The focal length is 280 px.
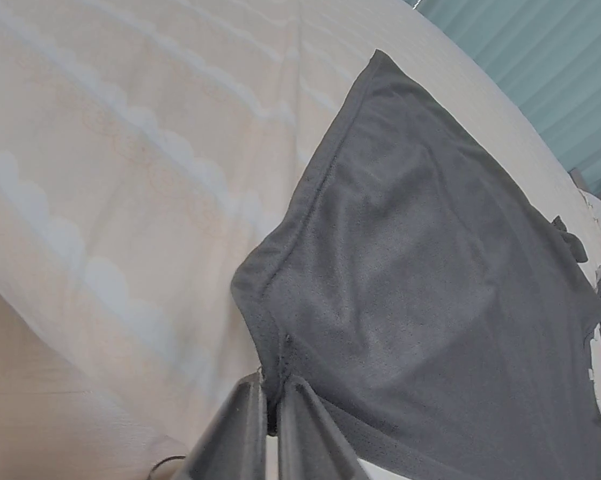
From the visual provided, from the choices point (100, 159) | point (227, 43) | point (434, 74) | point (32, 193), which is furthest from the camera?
point (434, 74)

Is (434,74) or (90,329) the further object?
(434,74)

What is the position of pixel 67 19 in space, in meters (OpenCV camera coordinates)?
(-0.182, -0.181, 0.138)

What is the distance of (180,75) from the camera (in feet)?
0.543

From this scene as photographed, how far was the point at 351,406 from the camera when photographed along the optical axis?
0.122 metres

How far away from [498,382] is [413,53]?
553 millimetres

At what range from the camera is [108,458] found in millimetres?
322

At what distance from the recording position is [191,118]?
6.08 inches

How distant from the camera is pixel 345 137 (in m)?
0.212

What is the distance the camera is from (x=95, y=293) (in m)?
0.100

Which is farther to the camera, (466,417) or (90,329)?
(466,417)

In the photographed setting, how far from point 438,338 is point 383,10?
0.785m

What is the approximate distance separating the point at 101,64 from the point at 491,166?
421mm

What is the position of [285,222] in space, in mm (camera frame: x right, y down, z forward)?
(-8, -10, 151)

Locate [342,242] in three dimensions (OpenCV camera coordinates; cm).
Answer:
(2.4, 0.1, 15.9)

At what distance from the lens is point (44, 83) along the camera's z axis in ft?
0.373

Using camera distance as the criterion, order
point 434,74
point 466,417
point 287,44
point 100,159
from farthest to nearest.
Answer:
1. point 434,74
2. point 287,44
3. point 466,417
4. point 100,159

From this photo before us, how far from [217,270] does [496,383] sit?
21.8cm

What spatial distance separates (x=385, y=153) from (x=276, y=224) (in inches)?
4.82

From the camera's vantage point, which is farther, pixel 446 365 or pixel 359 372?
pixel 446 365

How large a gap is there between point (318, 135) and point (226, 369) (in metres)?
0.171

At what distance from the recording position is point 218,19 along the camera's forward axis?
220 mm

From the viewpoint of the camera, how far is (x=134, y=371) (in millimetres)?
101
